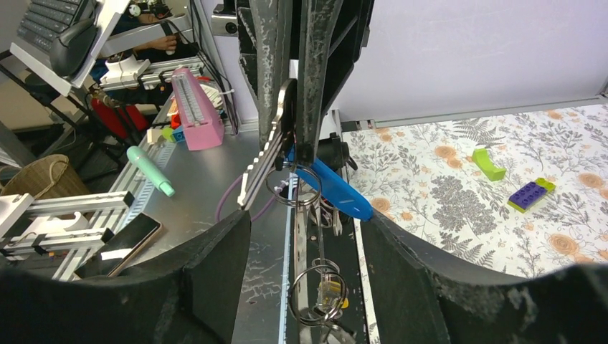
In the real scene, point 173,57 and point 184,40 are separated by 71.8 cm, point to point.
Measured from the camera, the farther of point 184,40 and point 358,96 is point 358,96.
The distance from point 513,215 to point 222,277 is 60.8 cm.
The range from the camera to point 173,57 is 135.1 cm.
Measured from the camera, point 513,215 is 55.7 cm away.
Measured in 3D, the distance from point 416,314 to point 358,96 is 83.1 cm.
The distance from the camera to point 416,314 comes out to 7.5 cm.
